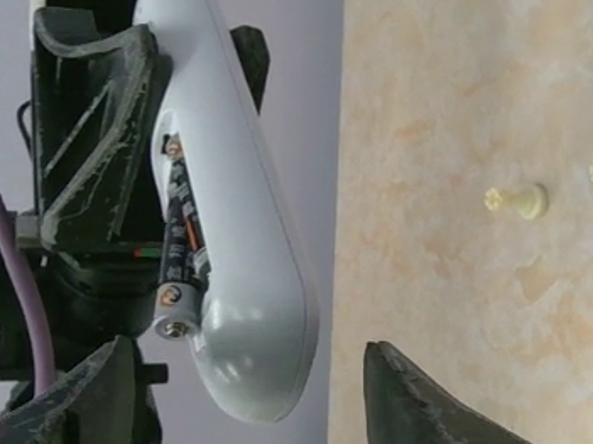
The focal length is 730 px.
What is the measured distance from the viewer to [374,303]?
714 millimetres

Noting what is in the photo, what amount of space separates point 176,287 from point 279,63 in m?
0.720

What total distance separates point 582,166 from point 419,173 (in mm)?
197

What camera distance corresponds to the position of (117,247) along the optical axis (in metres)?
0.237

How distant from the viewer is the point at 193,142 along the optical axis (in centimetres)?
16.6

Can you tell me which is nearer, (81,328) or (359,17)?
(81,328)

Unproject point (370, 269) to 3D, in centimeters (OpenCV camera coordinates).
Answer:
(7.3, 4.8, 72.9)

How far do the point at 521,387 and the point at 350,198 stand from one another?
0.324 m

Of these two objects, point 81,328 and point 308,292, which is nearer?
point 308,292

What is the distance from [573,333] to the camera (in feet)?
1.536

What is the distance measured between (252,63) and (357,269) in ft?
1.891

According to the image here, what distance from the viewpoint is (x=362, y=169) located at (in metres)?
0.760

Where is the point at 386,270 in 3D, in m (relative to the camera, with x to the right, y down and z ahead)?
(0.084, 0.047, 0.700)

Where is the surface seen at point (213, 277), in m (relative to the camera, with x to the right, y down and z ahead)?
(-0.017, 0.011, 0.146)

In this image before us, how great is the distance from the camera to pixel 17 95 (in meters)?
0.742

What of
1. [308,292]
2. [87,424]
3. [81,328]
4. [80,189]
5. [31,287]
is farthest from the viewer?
[81,328]

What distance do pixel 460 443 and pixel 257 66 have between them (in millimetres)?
124

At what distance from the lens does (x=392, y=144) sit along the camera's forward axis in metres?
0.703

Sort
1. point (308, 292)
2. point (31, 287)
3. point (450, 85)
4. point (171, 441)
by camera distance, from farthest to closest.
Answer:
1. point (171, 441)
2. point (450, 85)
3. point (31, 287)
4. point (308, 292)

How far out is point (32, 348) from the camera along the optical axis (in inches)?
11.77

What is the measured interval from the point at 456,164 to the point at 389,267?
0.137 m

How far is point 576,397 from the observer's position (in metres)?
0.459

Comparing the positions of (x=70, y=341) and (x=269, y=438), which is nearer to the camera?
(x=70, y=341)
